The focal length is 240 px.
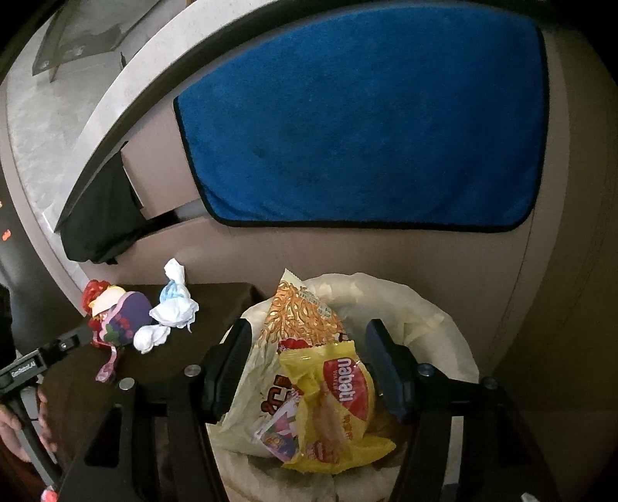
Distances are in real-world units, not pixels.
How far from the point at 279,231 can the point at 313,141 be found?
116mm

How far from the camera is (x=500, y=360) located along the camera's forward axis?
0.317 metres

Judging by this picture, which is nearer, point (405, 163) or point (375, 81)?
point (375, 81)

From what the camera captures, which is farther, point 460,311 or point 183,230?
point 183,230

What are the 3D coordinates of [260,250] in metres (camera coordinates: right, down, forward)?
(-0.059, -0.015, 0.298)

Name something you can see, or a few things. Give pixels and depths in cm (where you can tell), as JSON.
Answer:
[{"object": "pink tissue pack", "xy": [278, 429]}, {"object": "orange noodle packet", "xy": [301, 313]}, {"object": "yellow wafer packet", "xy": [331, 405]}, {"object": "cream liner", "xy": [425, 320], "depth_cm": 17.8}, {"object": "blue towel", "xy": [367, 128], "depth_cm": 16.6}]

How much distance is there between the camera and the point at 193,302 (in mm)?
310

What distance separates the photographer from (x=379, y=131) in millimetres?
165

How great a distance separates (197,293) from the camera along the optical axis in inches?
14.32

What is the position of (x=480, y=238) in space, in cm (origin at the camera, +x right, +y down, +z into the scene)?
(18.2, -2.6, 20.2)

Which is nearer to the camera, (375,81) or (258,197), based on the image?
(375,81)

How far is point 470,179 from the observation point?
0.163 metres

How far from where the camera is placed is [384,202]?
0.673 ft

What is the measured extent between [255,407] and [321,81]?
0.266 meters

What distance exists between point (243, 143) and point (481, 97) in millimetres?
217

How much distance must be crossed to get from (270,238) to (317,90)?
0.175 meters

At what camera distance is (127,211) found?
11.91 inches

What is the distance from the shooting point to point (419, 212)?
201mm
